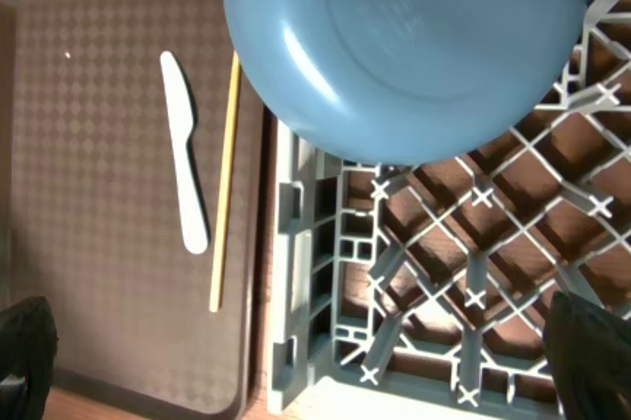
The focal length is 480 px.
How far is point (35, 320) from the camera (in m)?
0.08
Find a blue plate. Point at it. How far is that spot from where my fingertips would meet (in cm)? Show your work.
Where the fingertips would meet: pixel (302, 336), depth ≈ 9.5 cm
Blue plate: pixel (409, 21), depth ≈ 22.0 cm
Forward = object depth - fingertip depth = 22.0 - 9.5 = 12.5 cm
Right of the fingertips ≈ 4.9 cm
Down from the fingertips ≈ -10.0 cm
Total distance = √(forward² + right² + down²) = √(12.5² + 4.9² + (-10.0)²) = 16.7 cm
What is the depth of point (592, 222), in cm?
30.2
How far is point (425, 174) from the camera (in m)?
0.34
